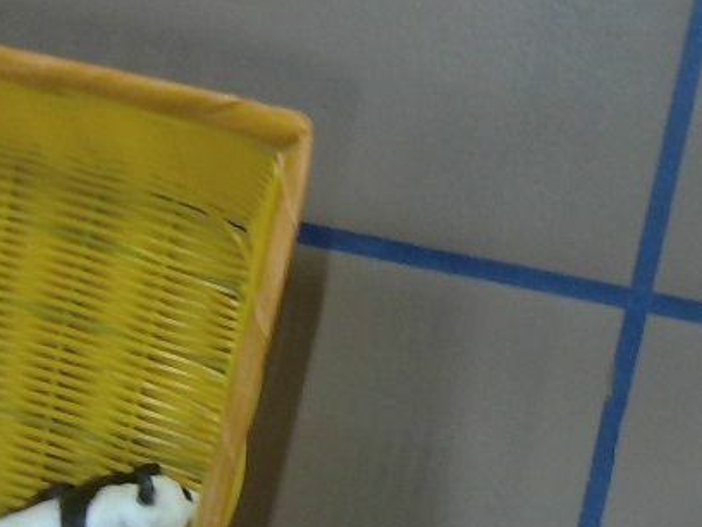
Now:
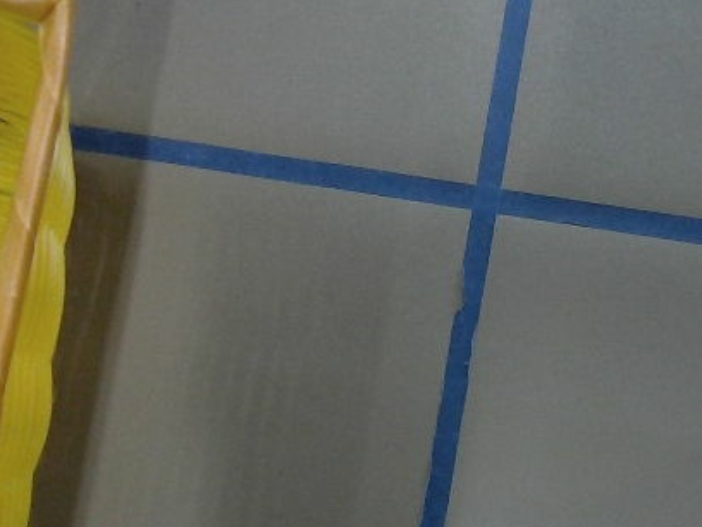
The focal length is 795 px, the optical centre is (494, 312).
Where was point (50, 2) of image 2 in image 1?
[294, 135]
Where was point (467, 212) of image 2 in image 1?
[620, 311]
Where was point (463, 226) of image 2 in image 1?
[617, 323]
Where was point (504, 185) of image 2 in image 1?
[655, 288]
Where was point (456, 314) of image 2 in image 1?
[606, 402]
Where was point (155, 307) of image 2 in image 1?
[333, 383]
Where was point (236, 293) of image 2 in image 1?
[407, 374]
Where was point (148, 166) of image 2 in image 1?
[331, 255]
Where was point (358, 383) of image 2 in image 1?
[515, 460]
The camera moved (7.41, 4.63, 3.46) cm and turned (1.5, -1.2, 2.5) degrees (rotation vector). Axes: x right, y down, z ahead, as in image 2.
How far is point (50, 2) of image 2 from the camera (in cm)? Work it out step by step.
Match in image 1: (294, 135)
Lens distortion: small
With the camera's turn undone = (294, 135) rotated by (-1.5, 1.2, -2.5) degrees = (306, 166)
Shift in x = 306 − 50 = 256 px
Pixels from centre = 306 − 494 = -188 px
Depth = (focal length × move right − pixels from centre × move ahead) ÷ shift = (795 × 7.41 − (-188) × 3.46) ÷ 256 = (5890.95 − (-650.48)) ÷ 256 = 6541.43 ÷ 256 = 25.6 cm
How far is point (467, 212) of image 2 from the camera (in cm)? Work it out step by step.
Match in image 1: (620, 311)
Lens distortion: small
With the camera's turn undone = (620, 311) rotated by (-1.5, 1.2, -2.5) degrees = (637, 326)
Shift in x = 637 − 467 = 170 px
Pixels from centre = 637 − 494 = 143 px
Depth = (focal length × move right − pixels from centre × move ahead) ÷ shift = (795 × 7.41 − 143 × 3.46) ÷ 170 = (5890.95 − 494.78) ÷ 170 = 5396.17 ÷ 170 = 31.7 cm
